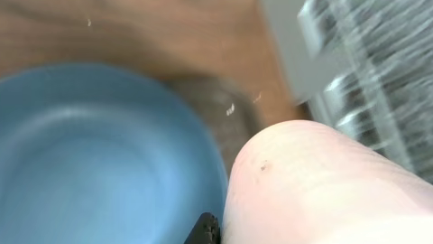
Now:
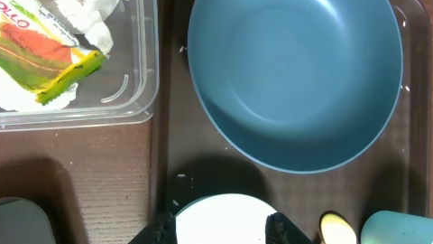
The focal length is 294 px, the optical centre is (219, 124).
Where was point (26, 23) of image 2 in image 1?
out of view
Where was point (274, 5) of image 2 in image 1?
[66, 136]
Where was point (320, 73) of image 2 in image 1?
[144, 196]
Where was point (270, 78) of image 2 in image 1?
[76, 225]
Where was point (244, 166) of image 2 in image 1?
out of view
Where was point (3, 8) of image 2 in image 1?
out of view
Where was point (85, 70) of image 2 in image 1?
out of view
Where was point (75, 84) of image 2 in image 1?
out of view
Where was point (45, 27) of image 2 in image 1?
out of view
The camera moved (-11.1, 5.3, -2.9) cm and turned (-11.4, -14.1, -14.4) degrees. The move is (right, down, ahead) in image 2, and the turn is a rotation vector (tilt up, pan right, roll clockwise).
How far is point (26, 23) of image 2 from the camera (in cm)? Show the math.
Match in image 1: out of view, so can't triangulate
Depth by eye ≈ 19.6 cm
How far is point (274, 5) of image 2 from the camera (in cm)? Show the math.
Match in image 1: (66, 136)
Lens distortion: small
With the camera's turn undone = (66, 136) rotated by (11.4, 14.1, 14.4) degrees = (155, 52)
Disparity in x = 155 - 274 = -119 px
Pixels from centre = 155 - 219 = -64 px
Depth = (focal length × move right - pixels from centre × move ahead) / disparity = (294 × (-11.1) - (-64) × (-2.9)) / (-119) = (-3263.4 - 185.6) / (-119) = -3449 / (-119) = 29.0 cm
